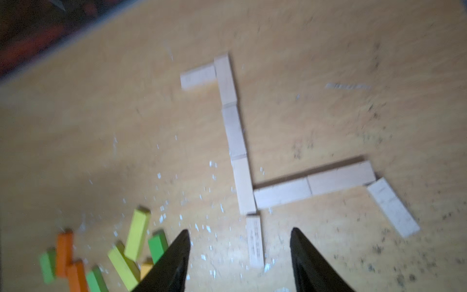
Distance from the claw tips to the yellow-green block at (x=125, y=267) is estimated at 37.2cm.
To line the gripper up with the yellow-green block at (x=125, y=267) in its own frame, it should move 22.4cm to the left and 26.7cm down.
